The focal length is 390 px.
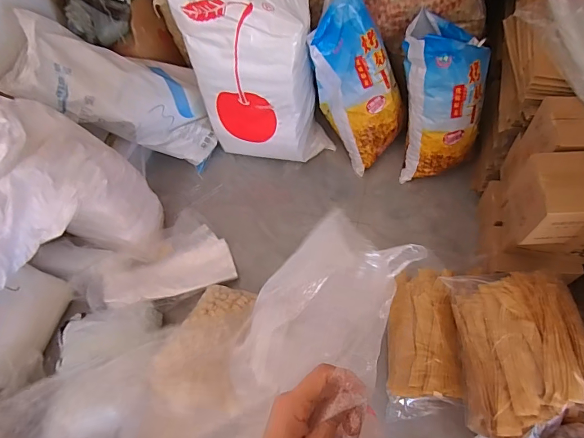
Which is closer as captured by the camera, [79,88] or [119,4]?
[79,88]

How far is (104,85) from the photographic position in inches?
56.41

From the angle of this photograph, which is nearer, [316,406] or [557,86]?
[316,406]

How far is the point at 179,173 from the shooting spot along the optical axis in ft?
5.671

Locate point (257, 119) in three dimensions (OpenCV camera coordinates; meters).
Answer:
(-0.112, -0.355, 1.477)

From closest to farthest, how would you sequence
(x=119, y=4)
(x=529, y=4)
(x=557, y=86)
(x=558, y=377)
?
(x=558, y=377) → (x=557, y=86) → (x=529, y=4) → (x=119, y=4)

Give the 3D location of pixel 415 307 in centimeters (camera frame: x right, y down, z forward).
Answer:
(41.7, 29.6, 123.2)

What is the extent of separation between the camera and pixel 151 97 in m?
1.511

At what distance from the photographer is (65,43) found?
139.1 cm

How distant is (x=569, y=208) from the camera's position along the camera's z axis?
83.7cm

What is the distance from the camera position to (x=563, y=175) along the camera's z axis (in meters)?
0.851

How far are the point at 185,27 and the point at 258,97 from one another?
286 mm

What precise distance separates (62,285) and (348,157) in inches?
44.54

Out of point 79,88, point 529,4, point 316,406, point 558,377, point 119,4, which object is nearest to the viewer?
point 316,406

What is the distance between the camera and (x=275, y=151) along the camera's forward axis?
1599 millimetres

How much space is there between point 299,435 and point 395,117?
141.1 cm

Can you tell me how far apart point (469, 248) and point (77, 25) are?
5.397 feet

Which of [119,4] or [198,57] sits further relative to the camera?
[119,4]

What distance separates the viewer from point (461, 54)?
1197 millimetres

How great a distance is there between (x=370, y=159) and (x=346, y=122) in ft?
0.573

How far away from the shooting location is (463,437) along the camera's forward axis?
115.2 centimetres

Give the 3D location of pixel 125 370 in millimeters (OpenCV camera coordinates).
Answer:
(-517, 488, 1288)

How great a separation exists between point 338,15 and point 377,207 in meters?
0.695
